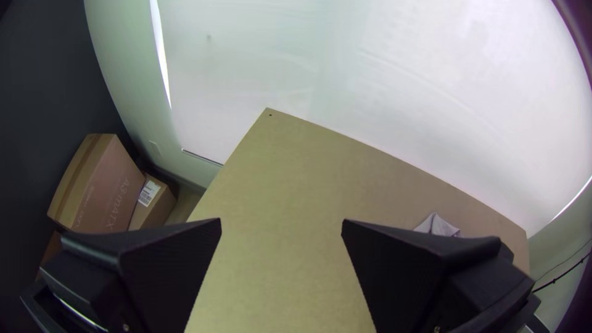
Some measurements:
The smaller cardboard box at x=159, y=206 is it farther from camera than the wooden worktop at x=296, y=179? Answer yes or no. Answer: Yes
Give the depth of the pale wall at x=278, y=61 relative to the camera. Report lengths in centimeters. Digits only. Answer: 47.1
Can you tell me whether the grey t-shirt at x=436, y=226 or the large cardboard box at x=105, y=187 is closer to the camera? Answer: grey t-shirt
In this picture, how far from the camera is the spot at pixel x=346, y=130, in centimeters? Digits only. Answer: 55.1
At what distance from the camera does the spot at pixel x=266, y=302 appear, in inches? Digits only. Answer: 11.6
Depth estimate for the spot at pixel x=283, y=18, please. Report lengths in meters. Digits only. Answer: 0.378
